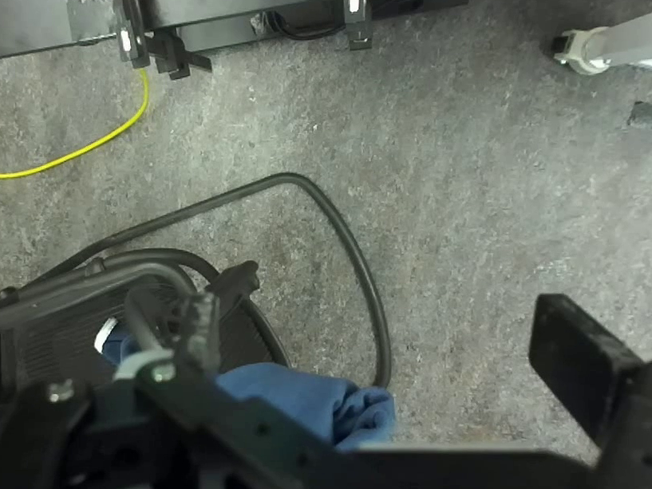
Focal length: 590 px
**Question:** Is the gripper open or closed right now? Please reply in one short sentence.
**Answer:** The gripper looks open.

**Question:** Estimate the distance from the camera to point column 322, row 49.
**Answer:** Approx. 4 feet

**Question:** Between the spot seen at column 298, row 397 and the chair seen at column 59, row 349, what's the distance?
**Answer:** Approx. 3 feet

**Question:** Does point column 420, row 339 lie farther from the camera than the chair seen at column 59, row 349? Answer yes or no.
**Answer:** Yes

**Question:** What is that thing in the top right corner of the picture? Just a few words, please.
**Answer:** A caster wheel on a light grey leg

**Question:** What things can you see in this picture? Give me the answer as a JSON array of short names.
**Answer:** ["chair", "blue cloth", "yellow cable", "grey floor", "caster wheel", "black gripper parts"]

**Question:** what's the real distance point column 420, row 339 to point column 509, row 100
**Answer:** Approx. 2 feet

